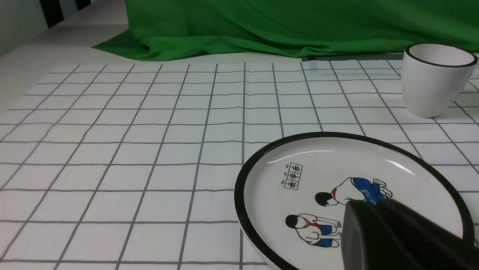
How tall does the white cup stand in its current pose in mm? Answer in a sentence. Its top is 74 millimeters up.
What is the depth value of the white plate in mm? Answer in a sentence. The white plate sits about 306 millimeters away.
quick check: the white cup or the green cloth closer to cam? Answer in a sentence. It looks like the white cup is nearer.
